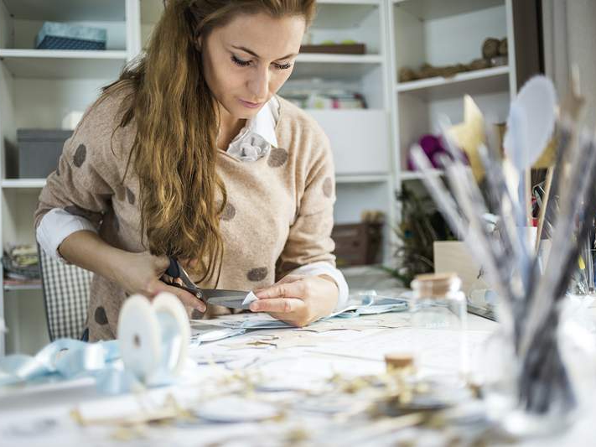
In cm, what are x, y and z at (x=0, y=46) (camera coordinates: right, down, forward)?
(-107, -64, 224)

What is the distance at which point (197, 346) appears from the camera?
2.92 ft

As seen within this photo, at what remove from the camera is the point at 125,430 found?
1.63 ft

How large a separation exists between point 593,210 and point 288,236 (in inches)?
30.6

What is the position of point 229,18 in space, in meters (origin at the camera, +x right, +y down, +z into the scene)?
(-0.11, -0.34, 1.04)

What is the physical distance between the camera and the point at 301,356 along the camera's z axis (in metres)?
0.80

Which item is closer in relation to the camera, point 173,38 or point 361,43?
point 173,38

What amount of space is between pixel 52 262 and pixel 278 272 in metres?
0.96

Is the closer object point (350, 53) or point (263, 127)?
point (263, 127)

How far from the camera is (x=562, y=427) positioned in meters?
0.49

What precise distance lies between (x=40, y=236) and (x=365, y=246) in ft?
5.06

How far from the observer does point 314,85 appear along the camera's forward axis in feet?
8.62

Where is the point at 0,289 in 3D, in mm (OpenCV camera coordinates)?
(-1036, 231, 2157)

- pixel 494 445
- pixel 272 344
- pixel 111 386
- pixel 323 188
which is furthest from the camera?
pixel 323 188

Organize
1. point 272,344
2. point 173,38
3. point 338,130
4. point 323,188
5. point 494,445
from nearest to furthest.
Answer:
point 494,445 < point 272,344 < point 173,38 < point 323,188 < point 338,130

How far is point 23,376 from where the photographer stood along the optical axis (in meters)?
0.70

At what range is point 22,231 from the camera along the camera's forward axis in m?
2.52

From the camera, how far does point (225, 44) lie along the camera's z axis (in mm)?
1054

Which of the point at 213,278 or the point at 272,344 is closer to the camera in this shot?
the point at 272,344

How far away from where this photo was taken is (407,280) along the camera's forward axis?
2367mm

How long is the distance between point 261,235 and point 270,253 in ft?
0.15

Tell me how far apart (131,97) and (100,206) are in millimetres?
237

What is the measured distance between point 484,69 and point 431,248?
70 cm
